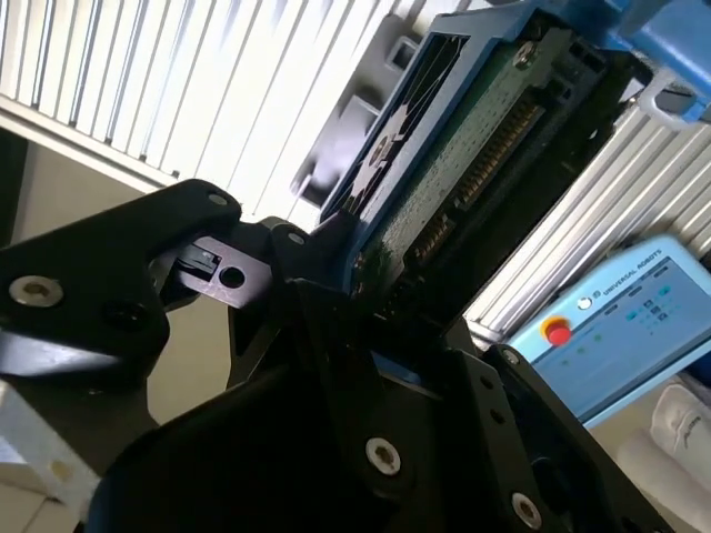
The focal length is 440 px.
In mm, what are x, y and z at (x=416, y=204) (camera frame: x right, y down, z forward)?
(16, -15, 112)

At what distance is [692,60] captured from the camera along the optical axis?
0.233 ft

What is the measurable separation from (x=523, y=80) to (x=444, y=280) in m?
0.046

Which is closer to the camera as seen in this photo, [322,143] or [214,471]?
[214,471]

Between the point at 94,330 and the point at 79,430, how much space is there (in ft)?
0.047

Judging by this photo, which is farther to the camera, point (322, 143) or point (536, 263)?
point (536, 263)

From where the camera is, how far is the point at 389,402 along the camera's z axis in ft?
0.258

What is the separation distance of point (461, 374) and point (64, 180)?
5.408 feet

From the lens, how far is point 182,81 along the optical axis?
46.9 centimetres

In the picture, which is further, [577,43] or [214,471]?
[577,43]

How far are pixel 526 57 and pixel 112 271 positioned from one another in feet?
0.309

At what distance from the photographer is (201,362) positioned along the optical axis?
1.705m

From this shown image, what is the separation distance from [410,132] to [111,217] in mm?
92

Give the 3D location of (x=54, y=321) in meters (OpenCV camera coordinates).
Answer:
(-0.044, 0.008, 0.064)

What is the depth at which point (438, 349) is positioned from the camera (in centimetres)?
11.2

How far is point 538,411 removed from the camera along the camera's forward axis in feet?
0.349

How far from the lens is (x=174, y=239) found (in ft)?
0.304

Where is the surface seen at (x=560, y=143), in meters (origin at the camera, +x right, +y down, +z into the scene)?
(0.043, -0.025, 0.091)

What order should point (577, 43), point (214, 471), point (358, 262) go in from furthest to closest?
point (358, 262) > point (577, 43) > point (214, 471)

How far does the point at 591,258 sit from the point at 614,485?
534 millimetres

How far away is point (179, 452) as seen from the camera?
60 millimetres

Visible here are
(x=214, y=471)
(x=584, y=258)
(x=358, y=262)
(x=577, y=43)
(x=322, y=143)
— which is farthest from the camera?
(x=584, y=258)

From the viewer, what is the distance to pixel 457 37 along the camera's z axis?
13.8 cm
